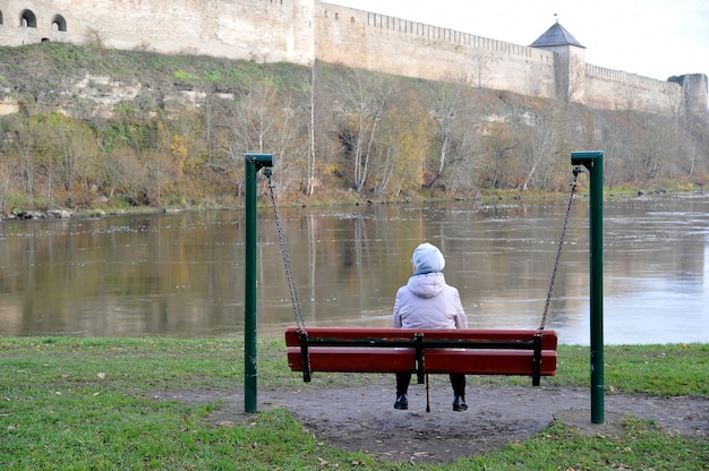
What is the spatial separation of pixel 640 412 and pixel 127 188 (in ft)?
108

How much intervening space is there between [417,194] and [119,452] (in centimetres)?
4239

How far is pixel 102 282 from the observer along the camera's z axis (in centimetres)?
1609

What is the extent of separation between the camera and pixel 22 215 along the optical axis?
31.3 metres

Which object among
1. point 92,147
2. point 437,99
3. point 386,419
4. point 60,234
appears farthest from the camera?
point 437,99

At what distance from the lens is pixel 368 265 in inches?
719

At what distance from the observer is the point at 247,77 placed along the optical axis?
47875 millimetres

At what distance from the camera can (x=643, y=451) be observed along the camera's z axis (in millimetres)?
4562

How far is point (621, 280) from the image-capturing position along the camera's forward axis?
15922 millimetres

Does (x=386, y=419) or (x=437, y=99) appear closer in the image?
(x=386, y=419)

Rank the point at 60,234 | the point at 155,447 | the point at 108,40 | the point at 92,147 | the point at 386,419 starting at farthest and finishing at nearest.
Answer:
the point at 108,40 > the point at 92,147 > the point at 60,234 > the point at 386,419 > the point at 155,447

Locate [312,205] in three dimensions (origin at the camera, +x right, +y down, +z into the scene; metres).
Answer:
(-1.98, -1.40, 40.59)

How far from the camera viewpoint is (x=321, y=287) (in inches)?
606

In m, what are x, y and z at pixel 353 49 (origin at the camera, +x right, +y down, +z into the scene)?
(-0.04, -12.25, 57.16)

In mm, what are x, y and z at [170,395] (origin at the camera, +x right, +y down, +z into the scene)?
(-1267, 1103, 5984)

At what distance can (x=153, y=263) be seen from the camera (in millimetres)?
18891

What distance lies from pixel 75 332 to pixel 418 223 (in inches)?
741

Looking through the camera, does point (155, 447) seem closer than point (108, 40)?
Yes

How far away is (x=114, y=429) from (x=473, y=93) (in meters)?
55.5

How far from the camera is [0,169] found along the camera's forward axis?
3203 centimetres

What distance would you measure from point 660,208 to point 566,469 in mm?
36453

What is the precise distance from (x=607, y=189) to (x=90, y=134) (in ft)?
106

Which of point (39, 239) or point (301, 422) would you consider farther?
point (39, 239)
